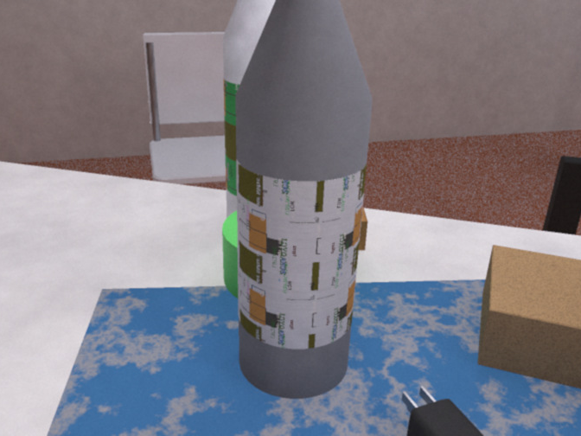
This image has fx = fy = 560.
Euclidean the plug at column 437, row 418–the box at column 543, row 317 (centimeters) = 11
closer one (pixel column 336, row 124, the box at column 543, row 317) = pixel column 336, row 124
the plug at column 437, row 418 camera range (centimeters) = 31
sensor-to-pixel column 489, row 340 distance (centimeters) = 38
est. distance pixel column 354, row 65 to pixel column 176, row 333 (centimeters) = 24
